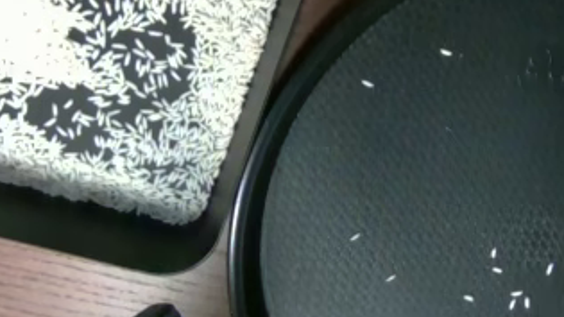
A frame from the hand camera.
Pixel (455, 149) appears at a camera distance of 312 mm.
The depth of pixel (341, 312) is 336 mm.
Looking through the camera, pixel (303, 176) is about 313 mm away.
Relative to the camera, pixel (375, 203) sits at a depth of 319 mm.
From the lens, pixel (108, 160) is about 309 mm away.
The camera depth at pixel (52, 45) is 293 mm.
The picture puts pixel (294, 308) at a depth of 334 mm.
